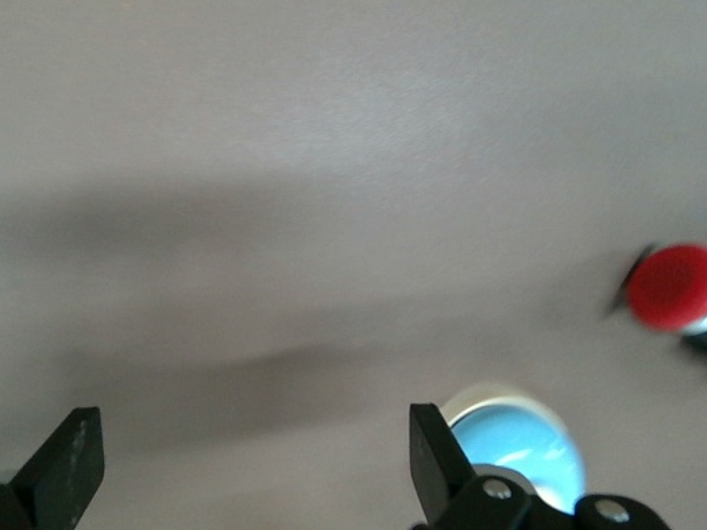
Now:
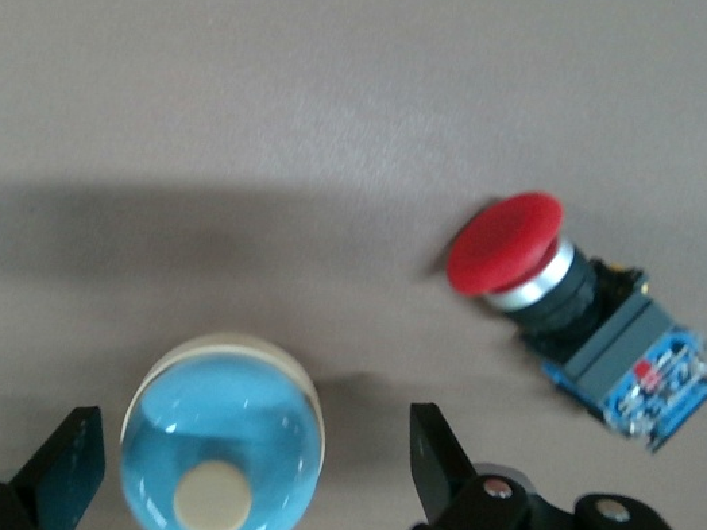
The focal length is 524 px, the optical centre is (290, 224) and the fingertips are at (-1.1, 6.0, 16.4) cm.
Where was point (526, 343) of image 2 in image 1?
[694, 346]
